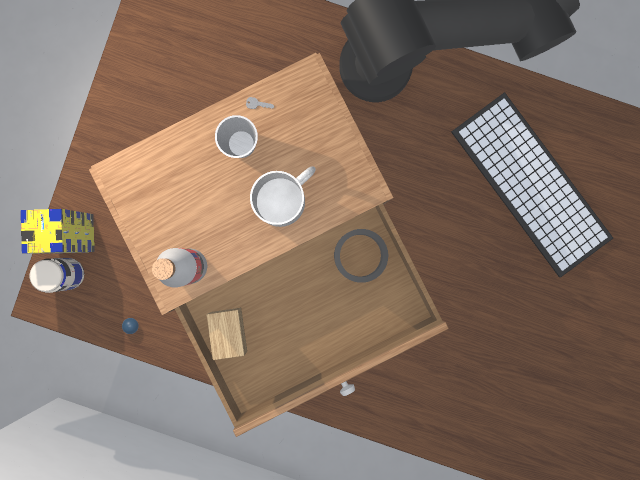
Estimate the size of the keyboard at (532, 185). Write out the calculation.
Real size: about 35.4 cm
Opposite edges: (478, 112), (586, 257)
Apparent size = sqrt((586 - 478)^2 + (257 - 112)^2) = 181 px
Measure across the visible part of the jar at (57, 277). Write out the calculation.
Real size: about 6.0 cm
Opposite edges: (57, 258), (57, 291)
Apparent size = 291 - 258 = 33 px
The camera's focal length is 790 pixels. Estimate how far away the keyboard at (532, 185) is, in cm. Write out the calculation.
Depth = focal length * real size / apparent size = 790 * 35.4 / 181 = 154.5 cm
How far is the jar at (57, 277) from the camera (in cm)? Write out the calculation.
Depth = focal length * real size / apparent size = 790 * 6.0 / 33 = 143.6 cm
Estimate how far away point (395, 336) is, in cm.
141.8
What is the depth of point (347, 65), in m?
1.53
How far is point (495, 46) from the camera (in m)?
2.17
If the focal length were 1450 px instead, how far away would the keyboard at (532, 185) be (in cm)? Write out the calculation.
Depth = focal length * real size / apparent size = 1450 * 35.4 / 181 = 283.6 cm
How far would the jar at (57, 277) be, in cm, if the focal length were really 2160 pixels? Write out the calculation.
Depth = focal length * real size / apparent size = 2160 * 6.0 / 33 = 392.7 cm
